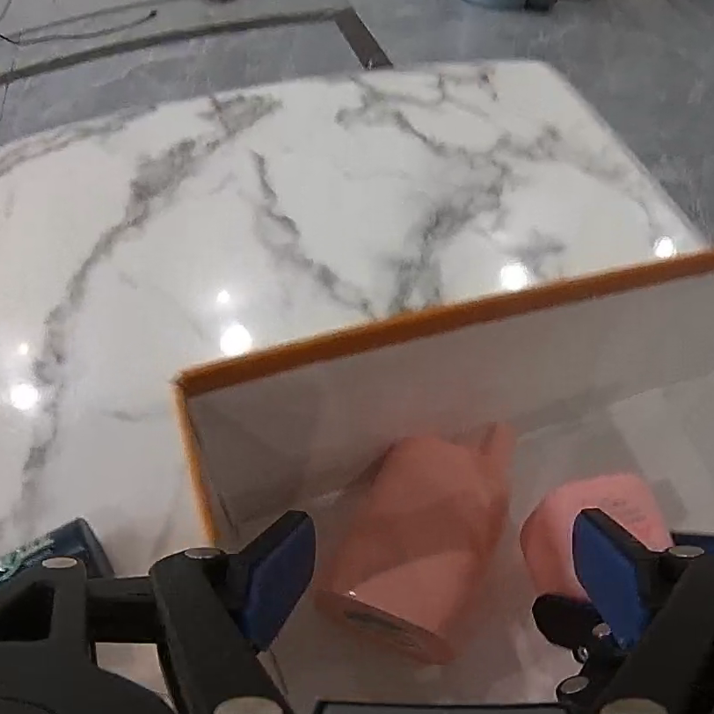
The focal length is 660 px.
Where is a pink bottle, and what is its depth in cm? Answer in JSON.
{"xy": [404, 576], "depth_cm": 20.4}
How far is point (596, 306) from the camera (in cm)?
22.0
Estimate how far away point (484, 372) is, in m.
0.226
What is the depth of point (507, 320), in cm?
20.6
